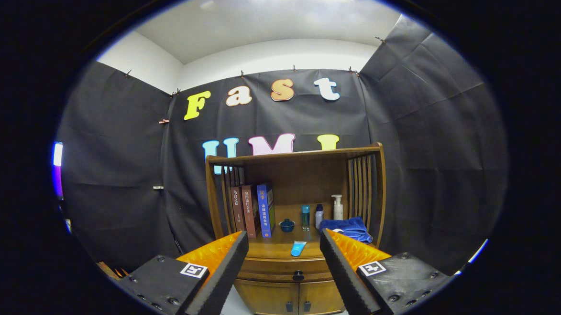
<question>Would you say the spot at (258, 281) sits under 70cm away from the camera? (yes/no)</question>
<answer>yes</answer>
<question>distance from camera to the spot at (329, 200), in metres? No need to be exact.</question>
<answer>0.73m</answer>
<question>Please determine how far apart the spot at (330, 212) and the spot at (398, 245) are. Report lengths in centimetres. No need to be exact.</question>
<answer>68cm</answer>
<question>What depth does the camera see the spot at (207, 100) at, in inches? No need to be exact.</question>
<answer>53in</answer>
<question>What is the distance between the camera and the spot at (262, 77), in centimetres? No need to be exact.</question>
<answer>141cm</answer>
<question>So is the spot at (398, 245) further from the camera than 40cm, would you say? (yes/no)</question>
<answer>yes</answer>
